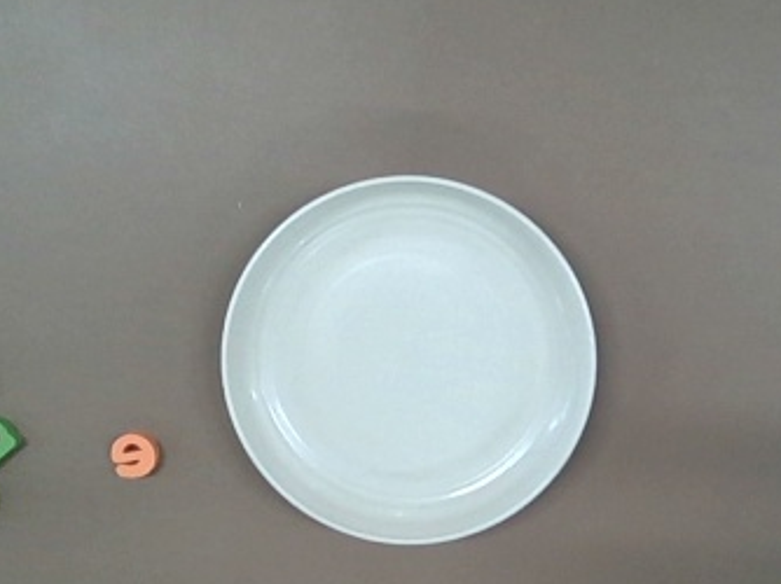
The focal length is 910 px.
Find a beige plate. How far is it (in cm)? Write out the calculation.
Position in the image: (410, 360)
Endpoints: (220, 360), (597, 360)
Apparent size = 597 − 220 = 377 px
Real size ≈ 20.0 cm
Distance = focal length × real size / apparent size = 910 × 20.0 / 377 = 48.3 cm
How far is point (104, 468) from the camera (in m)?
0.521
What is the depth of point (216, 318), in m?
0.503
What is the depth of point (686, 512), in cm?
51.7
